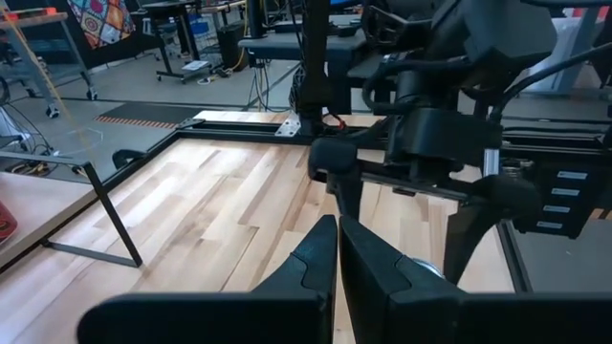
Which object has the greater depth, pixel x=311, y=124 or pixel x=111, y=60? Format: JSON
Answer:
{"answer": "pixel x=111, y=60"}
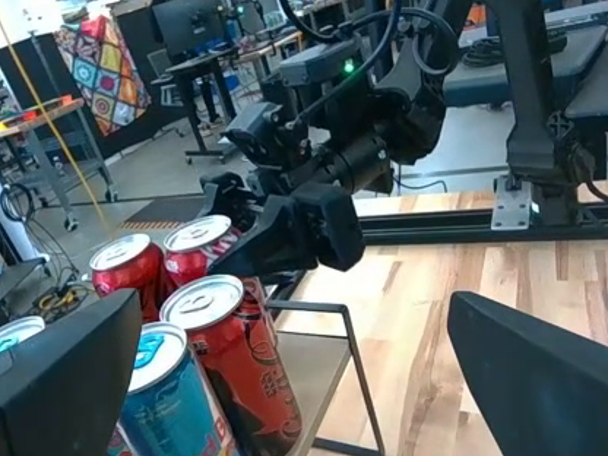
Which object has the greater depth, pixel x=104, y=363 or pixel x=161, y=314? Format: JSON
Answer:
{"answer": "pixel x=161, y=314"}
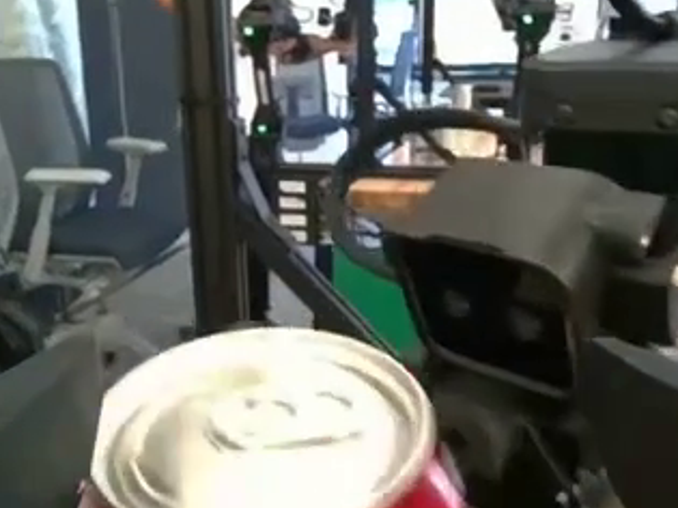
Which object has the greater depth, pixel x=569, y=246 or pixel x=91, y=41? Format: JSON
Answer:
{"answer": "pixel x=91, y=41"}
